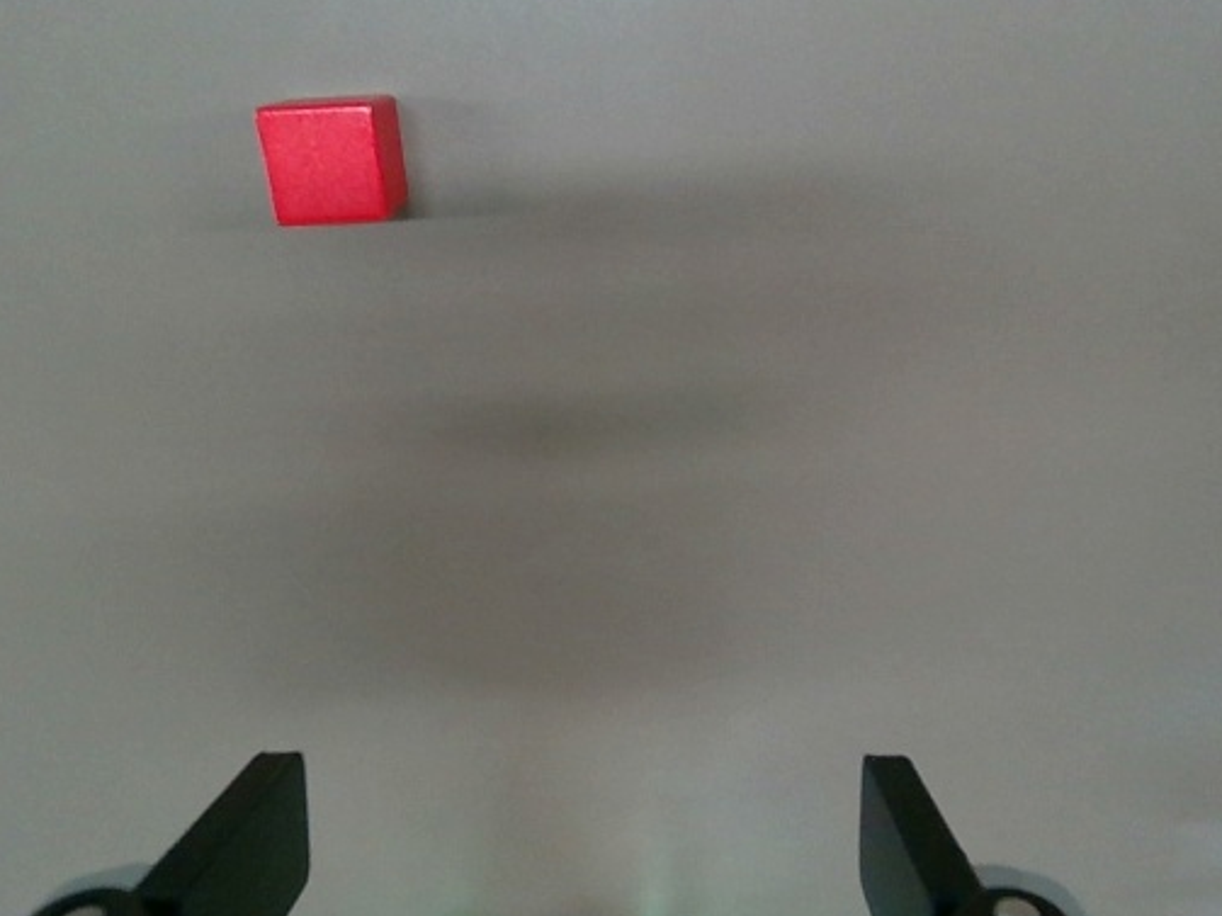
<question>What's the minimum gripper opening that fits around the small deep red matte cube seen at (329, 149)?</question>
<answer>2.3 inches.</answer>
